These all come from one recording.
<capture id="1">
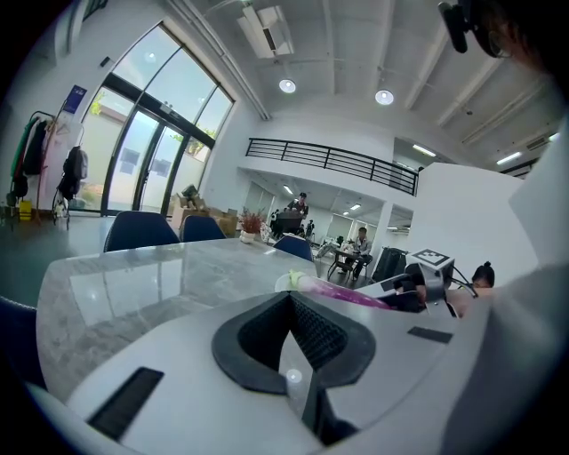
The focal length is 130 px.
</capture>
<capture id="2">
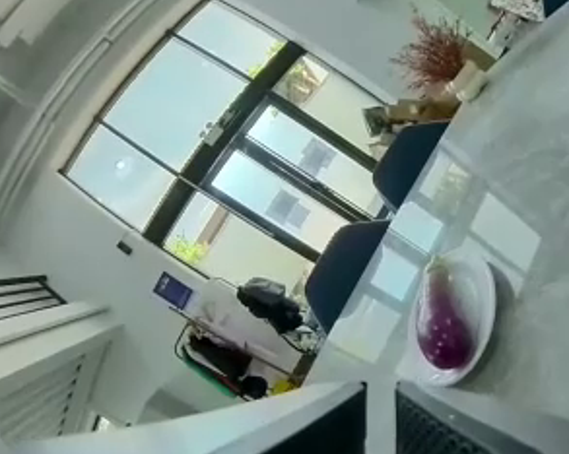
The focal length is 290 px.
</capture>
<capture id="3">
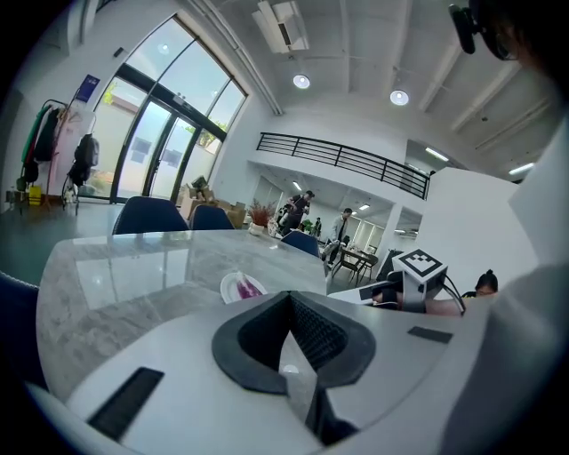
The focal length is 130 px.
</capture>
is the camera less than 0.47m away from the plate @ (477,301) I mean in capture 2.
yep

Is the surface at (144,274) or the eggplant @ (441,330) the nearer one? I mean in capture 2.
the eggplant @ (441,330)

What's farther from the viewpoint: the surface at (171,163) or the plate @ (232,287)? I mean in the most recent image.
the surface at (171,163)

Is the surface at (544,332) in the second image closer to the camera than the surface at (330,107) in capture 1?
yep

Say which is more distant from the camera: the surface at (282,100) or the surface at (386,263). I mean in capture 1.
the surface at (282,100)

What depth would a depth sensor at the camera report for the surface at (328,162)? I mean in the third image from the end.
approximately 4.03m

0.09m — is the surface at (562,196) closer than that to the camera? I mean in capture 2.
nope

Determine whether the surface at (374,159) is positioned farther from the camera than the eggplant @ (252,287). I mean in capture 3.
yep

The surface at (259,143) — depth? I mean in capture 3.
approximately 4.77m

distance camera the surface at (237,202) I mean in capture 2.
approximately 4.12m

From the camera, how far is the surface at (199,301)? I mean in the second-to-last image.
approximately 3.46m

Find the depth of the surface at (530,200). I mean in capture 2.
approximately 0.24m

